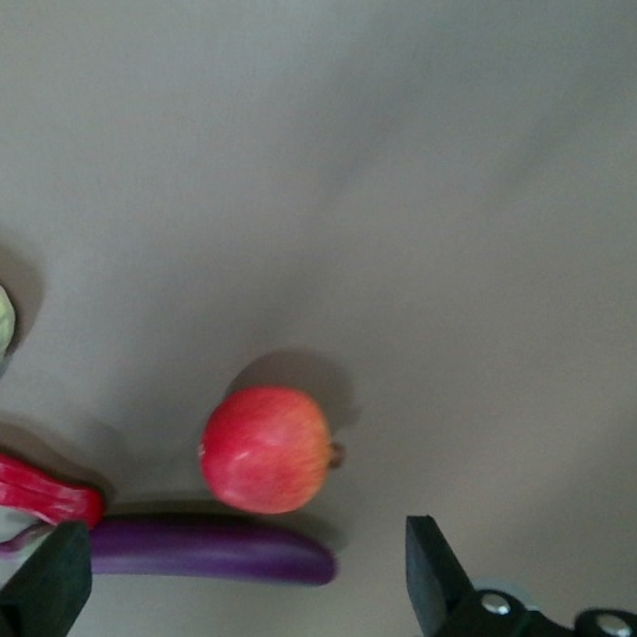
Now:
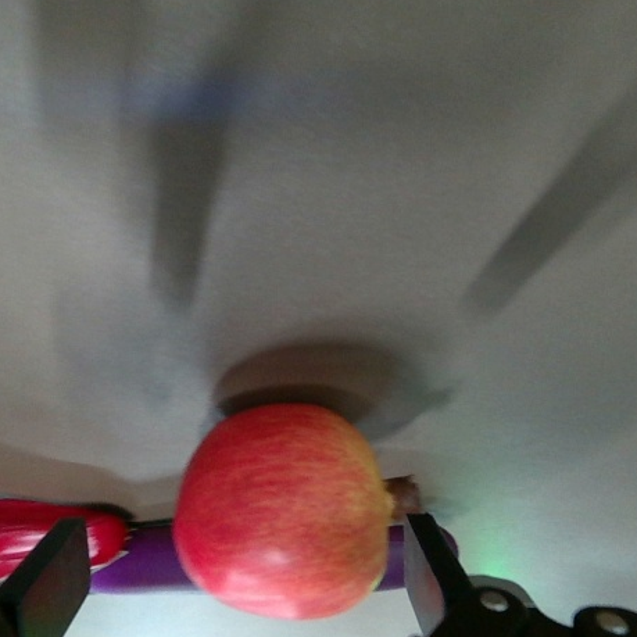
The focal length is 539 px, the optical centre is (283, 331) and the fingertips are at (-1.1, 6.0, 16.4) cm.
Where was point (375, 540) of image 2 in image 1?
[320, 464]
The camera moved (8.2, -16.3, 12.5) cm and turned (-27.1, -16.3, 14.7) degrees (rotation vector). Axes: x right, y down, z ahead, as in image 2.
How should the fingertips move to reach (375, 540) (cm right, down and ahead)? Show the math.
Match in image 1: (320, 464)
Lens distortion: small
Without the rotation = (320, 464) rotated by (27.1, 16.3, -14.7) degrees = (484, 169)
Shift in y = 169 - 540 = -371 px
Pixels from centre = 169 - 331 = -162 px
Depth = (focal length * move down - pixels from centre * move ahead) / shift = (539 * (-16.3) - (-162) * 12.5) / (-371) = (-8785.7 - (-2025)) / (-371) = -6760.7 / (-371) = 18.2 cm
Right of the camera = (x - centre x) * depth / focal length = (375 - 283) * 18.2 / 539 = 3.1 cm
Down from the camera = (y - centre y) * depth / focal length = (540 - 331) * 18.2 / 539 = 7.1 cm
From the fingertips = (right, down, depth) - fingertips = (3.1, 7.1, 18.2) - (-1.1, 6.0, 16.4) = (4.2, 1.1, 1.8) cm
Is that point where the fingertips would close? no
